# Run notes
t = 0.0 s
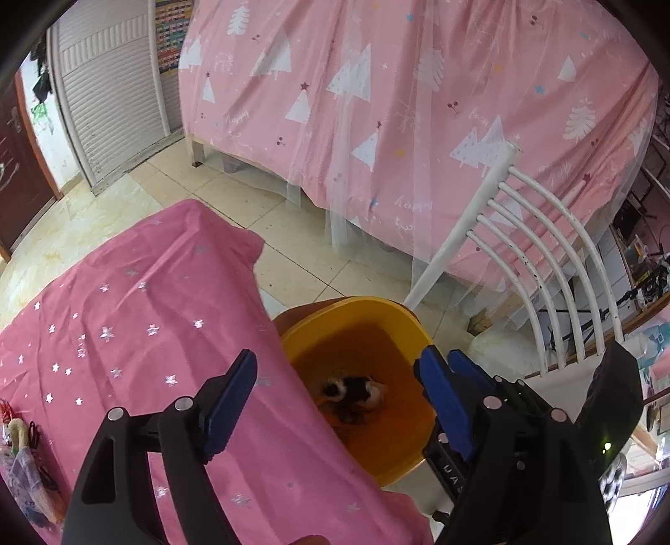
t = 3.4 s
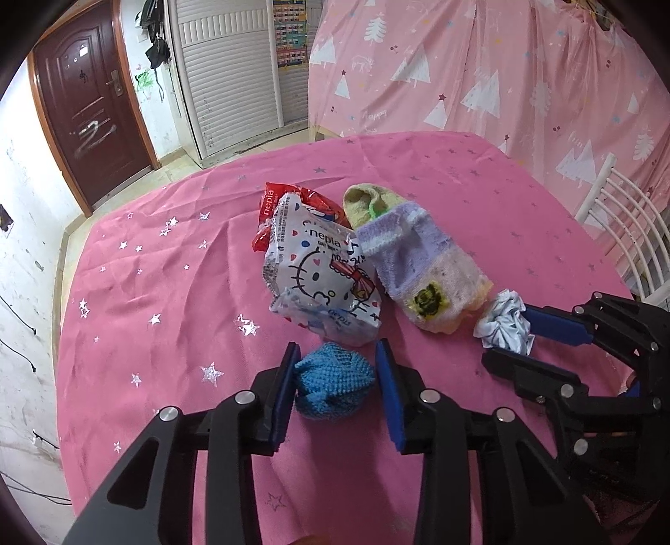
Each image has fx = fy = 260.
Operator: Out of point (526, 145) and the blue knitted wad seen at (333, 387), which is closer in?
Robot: The blue knitted wad seen at (333, 387)
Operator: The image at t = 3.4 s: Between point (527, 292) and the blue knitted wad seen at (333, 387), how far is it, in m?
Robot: 0.159 metres
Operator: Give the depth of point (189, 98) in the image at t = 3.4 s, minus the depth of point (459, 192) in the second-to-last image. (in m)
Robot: 0.432 metres
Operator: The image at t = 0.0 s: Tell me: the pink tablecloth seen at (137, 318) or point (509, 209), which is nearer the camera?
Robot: The pink tablecloth seen at (137, 318)
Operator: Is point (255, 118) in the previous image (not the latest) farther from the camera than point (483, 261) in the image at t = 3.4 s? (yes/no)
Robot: Yes
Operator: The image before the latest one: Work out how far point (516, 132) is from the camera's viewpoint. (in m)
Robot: 0.568 metres
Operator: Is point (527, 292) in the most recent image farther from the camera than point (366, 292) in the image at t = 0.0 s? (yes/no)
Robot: No
